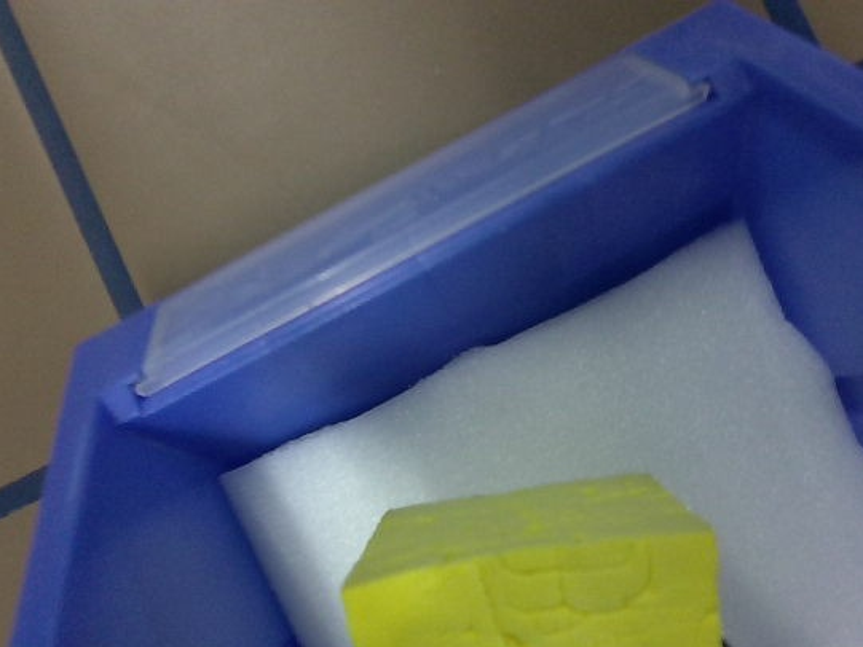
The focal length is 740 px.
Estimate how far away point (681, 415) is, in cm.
23.0
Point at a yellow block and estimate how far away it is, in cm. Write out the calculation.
Pixel: (543, 620)
Edge pixels: (346, 619), (720, 619)
Apparent size = 720 - 346 = 374 px
Physical size ≈ 6.3 cm
Distance = focal length × physical size / apparent size = 740 × 6.3 / 374 = 12.5 cm
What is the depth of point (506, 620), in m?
0.13
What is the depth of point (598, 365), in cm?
23.4
